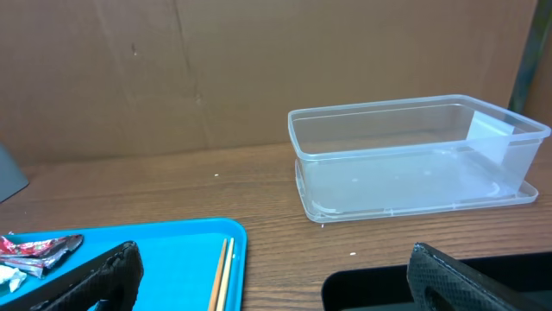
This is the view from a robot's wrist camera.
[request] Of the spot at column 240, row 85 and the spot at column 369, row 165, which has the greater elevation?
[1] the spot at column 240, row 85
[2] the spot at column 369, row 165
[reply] 1
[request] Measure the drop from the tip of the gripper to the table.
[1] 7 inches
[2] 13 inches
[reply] 1
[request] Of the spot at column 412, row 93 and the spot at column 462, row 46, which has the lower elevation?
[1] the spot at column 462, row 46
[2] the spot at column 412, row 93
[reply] 2
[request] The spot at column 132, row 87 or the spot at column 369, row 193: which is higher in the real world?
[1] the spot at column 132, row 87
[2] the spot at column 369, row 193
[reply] 1
